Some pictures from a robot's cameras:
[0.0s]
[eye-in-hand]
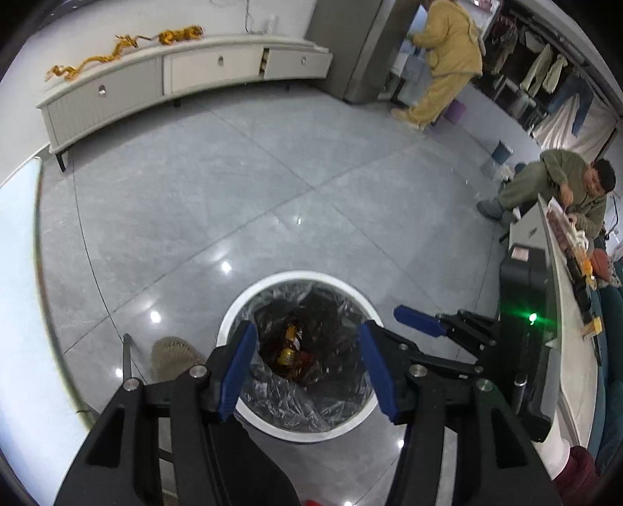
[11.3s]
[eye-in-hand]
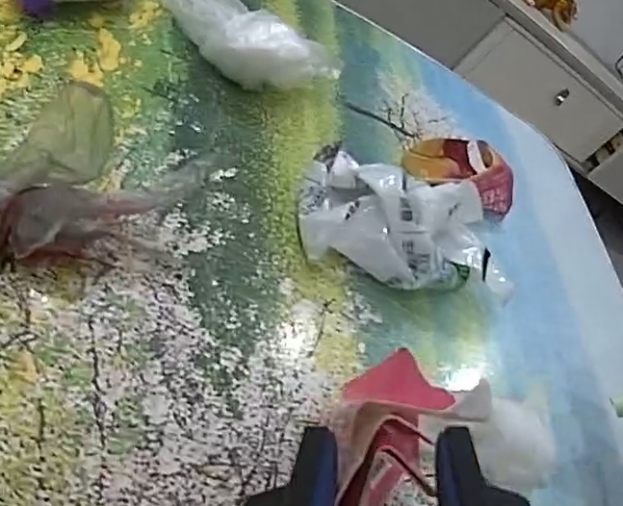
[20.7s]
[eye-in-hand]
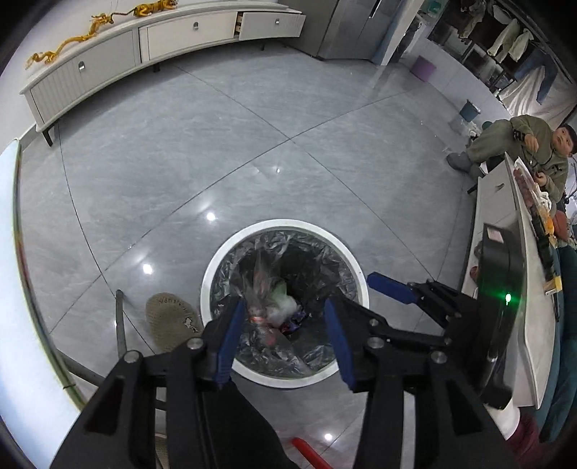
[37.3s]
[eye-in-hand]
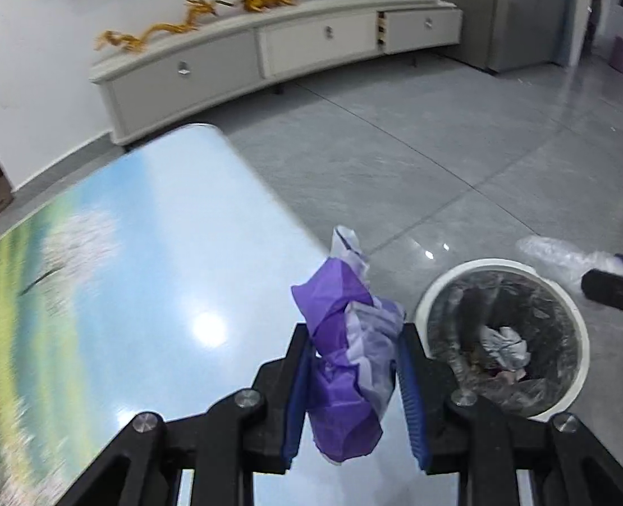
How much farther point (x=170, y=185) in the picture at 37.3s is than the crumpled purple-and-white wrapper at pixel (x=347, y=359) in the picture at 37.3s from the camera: 20.4 cm.
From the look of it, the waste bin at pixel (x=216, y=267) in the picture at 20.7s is 29.0 cm from the camera.
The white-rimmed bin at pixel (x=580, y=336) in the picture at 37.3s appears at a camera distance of 34.4 cm.
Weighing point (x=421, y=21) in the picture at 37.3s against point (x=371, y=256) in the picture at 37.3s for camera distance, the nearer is point (x=371, y=256) in the picture at 37.3s.
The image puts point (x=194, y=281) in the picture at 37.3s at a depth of 22.8 cm.
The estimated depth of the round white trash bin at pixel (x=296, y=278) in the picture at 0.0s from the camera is 35.9 cm.
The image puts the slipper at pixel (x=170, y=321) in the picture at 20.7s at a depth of 41.7 cm.
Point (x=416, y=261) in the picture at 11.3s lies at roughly 23.1 cm from the camera.
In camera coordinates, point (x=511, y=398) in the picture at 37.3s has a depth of 31.7 cm.
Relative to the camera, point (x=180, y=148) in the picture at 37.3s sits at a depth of 34.4 cm.
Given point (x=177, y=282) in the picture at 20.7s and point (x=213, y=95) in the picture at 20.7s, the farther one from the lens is point (x=213, y=95) in the picture at 20.7s.
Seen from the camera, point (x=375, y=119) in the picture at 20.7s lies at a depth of 105.3 cm.
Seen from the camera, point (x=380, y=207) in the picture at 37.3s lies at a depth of 93.0 cm.
